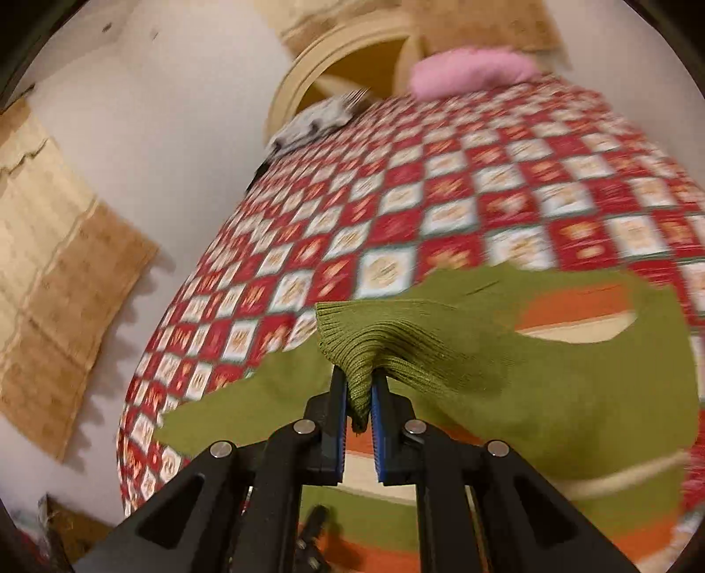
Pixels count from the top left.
Input: In this image, which is closer: the surface at 343,137 or the surface at 139,294?
Output: The surface at 343,137.
Input: In this image, which is closer: the surface at 319,270 or the surface at 372,96?
Output: The surface at 319,270.
Input: In this image, which is closer: the surface at 302,197 or the surface at 160,174?
Output: The surface at 302,197.
Input: Tell me the distance between the camera and the surface at 276,168.
Output: About 1.26 m.
